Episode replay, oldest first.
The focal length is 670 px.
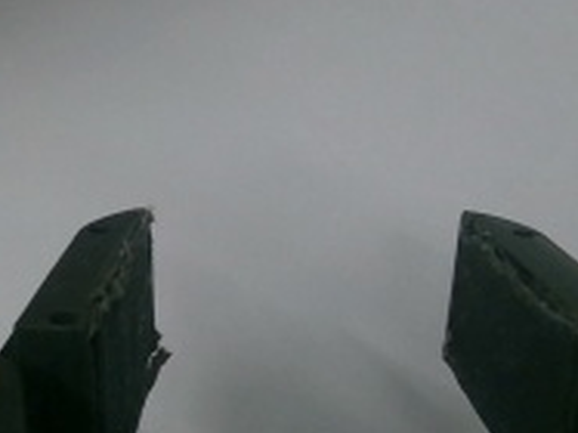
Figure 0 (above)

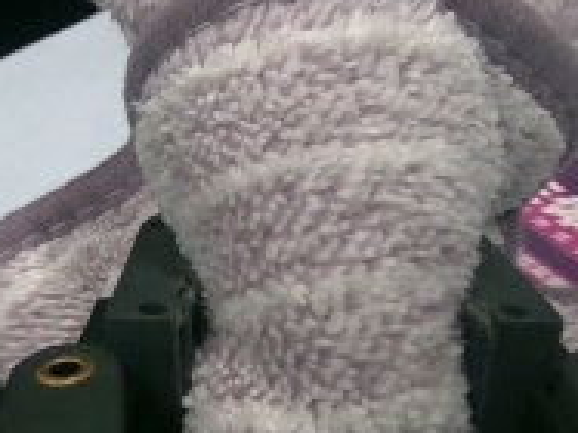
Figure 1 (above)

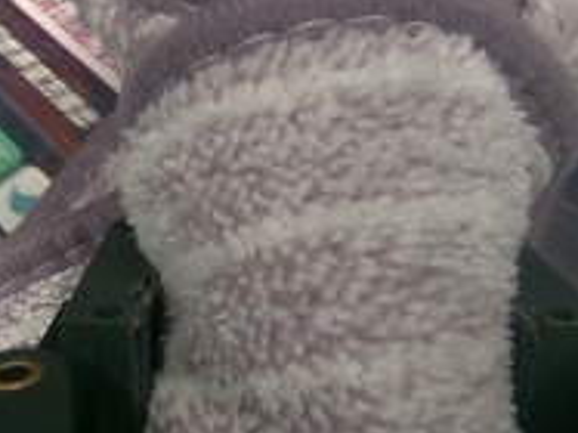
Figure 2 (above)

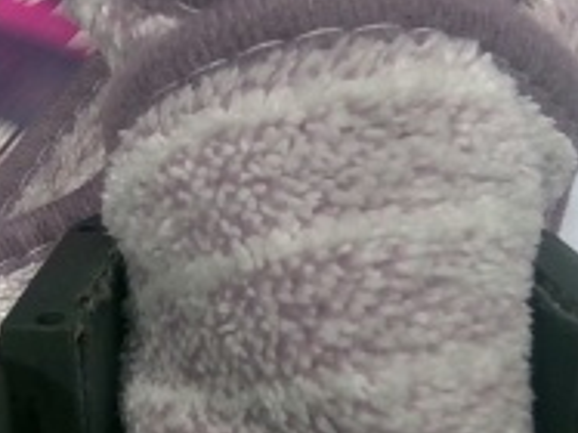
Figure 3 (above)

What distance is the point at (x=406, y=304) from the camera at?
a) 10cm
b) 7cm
b) 7cm
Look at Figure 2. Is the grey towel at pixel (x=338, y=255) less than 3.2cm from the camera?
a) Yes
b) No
b) No
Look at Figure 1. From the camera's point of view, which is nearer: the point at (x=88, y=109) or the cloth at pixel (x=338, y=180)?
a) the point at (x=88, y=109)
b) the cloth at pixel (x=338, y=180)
b) the cloth at pixel (x=338, y=180)
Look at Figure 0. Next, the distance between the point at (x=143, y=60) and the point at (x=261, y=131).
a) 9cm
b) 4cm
b) 4cm
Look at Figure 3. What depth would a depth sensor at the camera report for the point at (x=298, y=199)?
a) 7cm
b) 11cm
a) 7cm
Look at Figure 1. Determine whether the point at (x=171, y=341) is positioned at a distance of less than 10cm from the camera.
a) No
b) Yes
b) Yes
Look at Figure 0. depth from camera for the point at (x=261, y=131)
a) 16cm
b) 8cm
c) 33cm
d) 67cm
a) 16cm
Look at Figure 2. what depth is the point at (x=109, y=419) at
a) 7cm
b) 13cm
a) 7cm
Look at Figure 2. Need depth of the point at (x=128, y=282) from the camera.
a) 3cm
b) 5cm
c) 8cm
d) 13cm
c) 8cm
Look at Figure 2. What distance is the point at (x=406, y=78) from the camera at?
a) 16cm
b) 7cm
b) 7cm
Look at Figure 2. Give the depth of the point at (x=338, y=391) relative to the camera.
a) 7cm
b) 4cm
a) 7cm
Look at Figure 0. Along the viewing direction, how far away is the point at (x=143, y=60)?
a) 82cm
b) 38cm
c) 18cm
c) 18cm
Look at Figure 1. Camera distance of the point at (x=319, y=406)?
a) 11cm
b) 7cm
b) 7cm
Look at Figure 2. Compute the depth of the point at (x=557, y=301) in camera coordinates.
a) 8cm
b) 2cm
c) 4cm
a) 8cm
